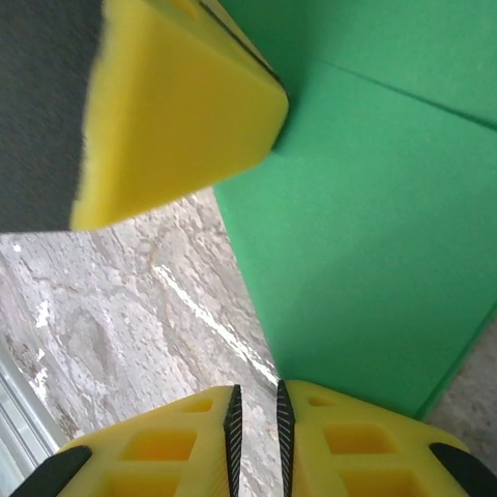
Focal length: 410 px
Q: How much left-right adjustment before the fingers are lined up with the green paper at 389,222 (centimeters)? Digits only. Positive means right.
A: 2.3
